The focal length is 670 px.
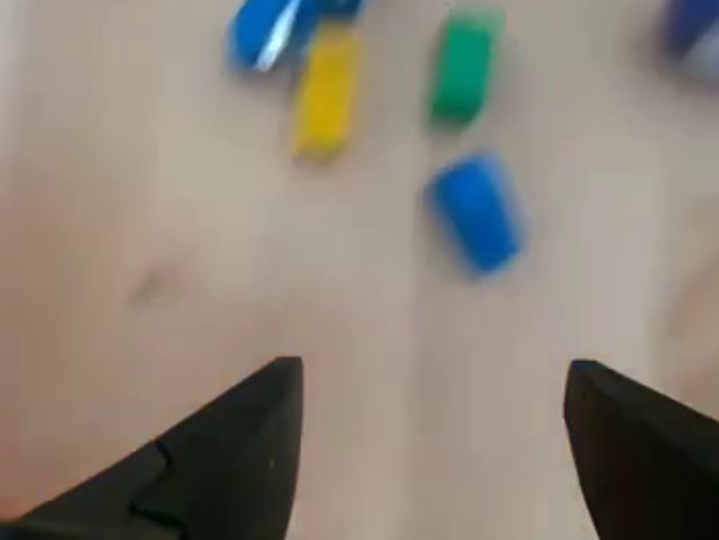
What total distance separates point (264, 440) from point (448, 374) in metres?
0.158

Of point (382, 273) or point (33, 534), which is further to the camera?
point (382, 273)

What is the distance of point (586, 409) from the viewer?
3.76 inches

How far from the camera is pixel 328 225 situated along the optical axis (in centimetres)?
23.2

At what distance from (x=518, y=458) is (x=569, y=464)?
0.064ft

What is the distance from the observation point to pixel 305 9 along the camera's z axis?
22.2 cm

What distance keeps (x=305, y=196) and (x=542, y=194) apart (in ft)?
0.282

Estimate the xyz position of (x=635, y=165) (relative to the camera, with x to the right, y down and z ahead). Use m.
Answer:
(0.104, -0.039, 0.248)

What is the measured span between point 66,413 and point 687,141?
242 millimetres

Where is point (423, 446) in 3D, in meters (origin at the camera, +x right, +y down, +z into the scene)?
(0.022, 0.061, 0.230)

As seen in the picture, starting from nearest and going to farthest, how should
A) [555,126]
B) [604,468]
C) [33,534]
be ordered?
[33,534], [604,468], [555,126]

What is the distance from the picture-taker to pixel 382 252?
23.4 cm

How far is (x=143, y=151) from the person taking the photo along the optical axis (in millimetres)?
227

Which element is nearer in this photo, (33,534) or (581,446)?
(33,534)

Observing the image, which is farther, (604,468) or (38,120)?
(38,120)

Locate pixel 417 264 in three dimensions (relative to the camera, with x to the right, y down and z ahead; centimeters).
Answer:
(2.1, -0.2, 23.5)

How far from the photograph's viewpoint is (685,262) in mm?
247

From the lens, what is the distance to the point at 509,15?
0.809 feet

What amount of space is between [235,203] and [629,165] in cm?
14.5

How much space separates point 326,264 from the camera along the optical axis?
0.759ft

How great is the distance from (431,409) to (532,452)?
40mm

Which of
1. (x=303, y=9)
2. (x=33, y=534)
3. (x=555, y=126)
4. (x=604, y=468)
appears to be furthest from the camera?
(x=555, y=126)

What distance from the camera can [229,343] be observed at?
225mm
